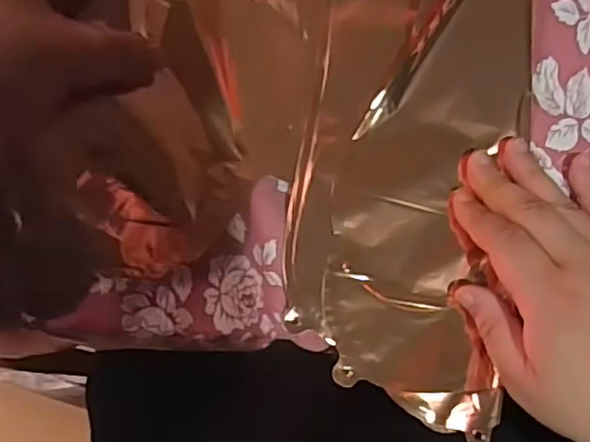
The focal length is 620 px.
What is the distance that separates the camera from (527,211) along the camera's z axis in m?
0.330

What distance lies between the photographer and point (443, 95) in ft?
1.235

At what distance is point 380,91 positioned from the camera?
0.383 m

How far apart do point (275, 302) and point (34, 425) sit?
0.640m

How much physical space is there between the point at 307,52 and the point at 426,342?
187 millimetres

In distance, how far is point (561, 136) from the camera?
0.371 m

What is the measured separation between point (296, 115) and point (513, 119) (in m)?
0.130

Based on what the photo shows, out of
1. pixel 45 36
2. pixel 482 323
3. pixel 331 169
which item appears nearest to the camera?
pixel 45 36

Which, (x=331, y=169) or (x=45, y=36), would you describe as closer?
(x=45, y=36)

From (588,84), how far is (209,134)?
23.0 centimetres

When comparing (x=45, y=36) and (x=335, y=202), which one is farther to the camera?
(x=335, y=202)

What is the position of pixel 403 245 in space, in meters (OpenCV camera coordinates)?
(0.067, 0.016, 0.366)

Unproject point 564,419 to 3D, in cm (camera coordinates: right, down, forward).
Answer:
(14.4, 10.5, 30.2)

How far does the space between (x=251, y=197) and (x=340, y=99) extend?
0.080m

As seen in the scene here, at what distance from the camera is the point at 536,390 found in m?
0.304

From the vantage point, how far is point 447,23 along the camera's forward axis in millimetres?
379

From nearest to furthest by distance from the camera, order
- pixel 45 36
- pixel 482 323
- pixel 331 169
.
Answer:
pixel 45 36, pixel 482 323, pixel 331 169

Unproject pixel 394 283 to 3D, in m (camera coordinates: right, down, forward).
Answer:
(0.061, 0.038, 0.361)

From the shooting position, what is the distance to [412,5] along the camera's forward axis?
39.6 cm

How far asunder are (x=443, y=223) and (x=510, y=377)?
100 mm

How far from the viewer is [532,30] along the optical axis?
0.386 meters

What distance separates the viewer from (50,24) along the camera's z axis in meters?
0.303
